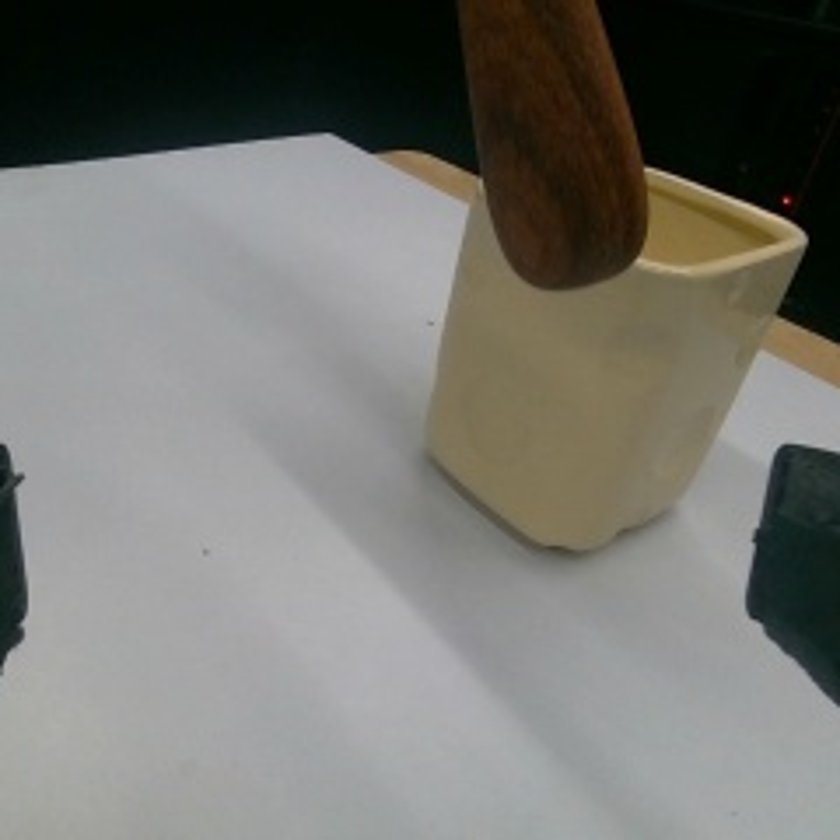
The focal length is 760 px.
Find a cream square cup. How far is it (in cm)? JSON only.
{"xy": [586, 376], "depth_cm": 21.8}
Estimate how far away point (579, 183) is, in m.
0.155
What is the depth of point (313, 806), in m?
0.185
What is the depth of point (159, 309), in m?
0.379
